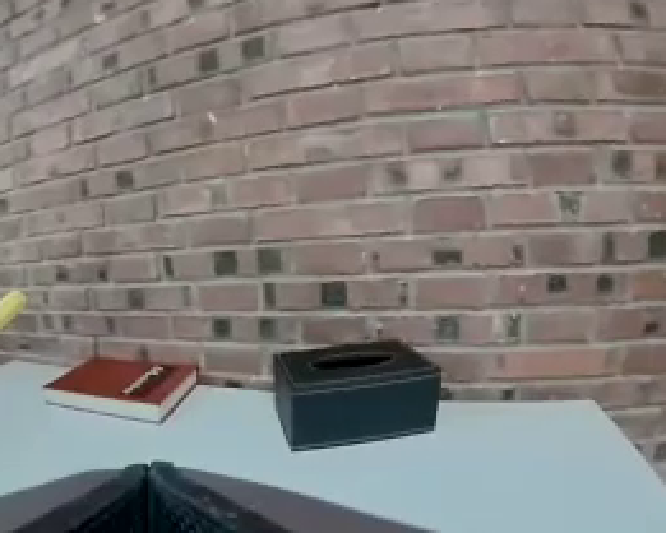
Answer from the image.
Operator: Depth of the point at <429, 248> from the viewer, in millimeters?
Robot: 617 millimeters.
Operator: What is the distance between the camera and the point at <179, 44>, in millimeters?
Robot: 577 millimeters.
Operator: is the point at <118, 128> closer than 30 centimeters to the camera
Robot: No.
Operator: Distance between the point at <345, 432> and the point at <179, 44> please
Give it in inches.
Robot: 25.8 inches.
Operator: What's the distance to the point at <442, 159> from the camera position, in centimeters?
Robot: 59.5 centimeters.
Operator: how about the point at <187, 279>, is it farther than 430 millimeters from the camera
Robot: Yes.
